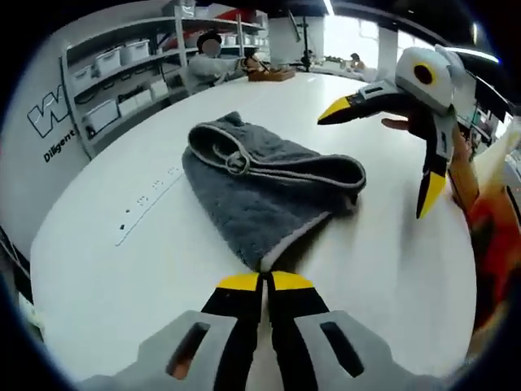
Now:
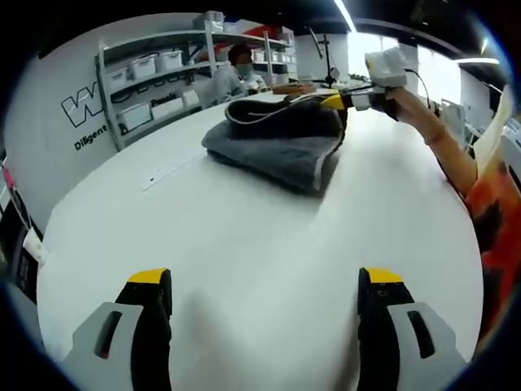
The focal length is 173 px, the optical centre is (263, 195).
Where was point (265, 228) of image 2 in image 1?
hidden
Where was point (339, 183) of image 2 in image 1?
[362, 232]
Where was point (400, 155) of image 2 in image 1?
[411, 173]
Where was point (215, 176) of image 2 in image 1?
[203, 228]
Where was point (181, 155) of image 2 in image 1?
[152, 182]
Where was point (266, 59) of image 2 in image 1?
[238, 42]
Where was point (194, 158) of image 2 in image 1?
[168, 186]
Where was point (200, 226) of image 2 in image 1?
hidden
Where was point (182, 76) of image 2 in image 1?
[150, 66]
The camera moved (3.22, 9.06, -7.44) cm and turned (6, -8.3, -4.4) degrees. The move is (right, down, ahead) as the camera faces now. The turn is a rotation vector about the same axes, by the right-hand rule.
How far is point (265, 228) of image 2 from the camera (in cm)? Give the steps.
Same point in image 1: hidden, so can't triangulate
Depth: about 18.6 cm
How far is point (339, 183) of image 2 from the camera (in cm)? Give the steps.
Same point in image 1: (362, 232)
Lens distortion: too large to triangulate
Depth: about 23.3 cm
